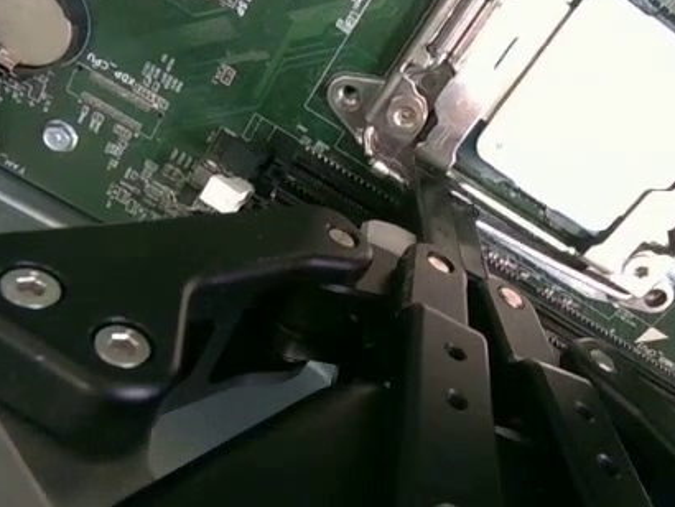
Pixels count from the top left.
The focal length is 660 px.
the cpu at (606, 106) to the spot at pixel (642, 474) straight line:
77 mm
the spot at pixel (606, 316) to the motherboard at (109, 109) straight line:
136 mm
the spot at pixel (89, 93) to the spot at pixel (461, 395) straight line:
116 mm
the spot at pixel (308, 288) to the spot at pixel (88, 155) straight line:
83 mm
depth of the spot at pixel (618, 293):
163 mm
measured depth of the cpu at (606, 106):
136 mm
the motherboard at (109, 109) distance to camera:
157 mm
